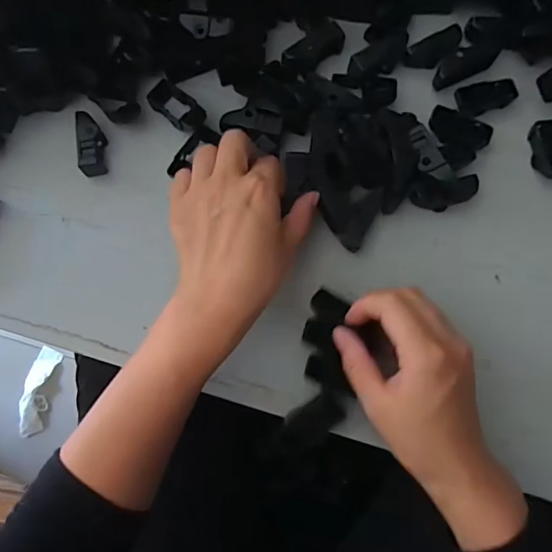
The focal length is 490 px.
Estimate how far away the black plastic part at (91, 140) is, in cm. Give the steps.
Opposite edges: (87, 112), (91, 177)
True size ≈ 5.1 cm
Apparent size = √((91 - 87)² + (177 - 112)²) = 65 px
Distance = focal length × true size / apparent size = 490 × 5.1 / 65 = 38.4 cm
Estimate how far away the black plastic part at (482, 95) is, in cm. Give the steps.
Opposite edges: (457, 105), (516, 88)
True size ≈ 4.7 cm
Apparent size = √((516 - 457)² + (105 - 88)²) = 61 px
Distance = focal length × true size / apparent size = 490 × 4.7 / 61 = 37.8 cm
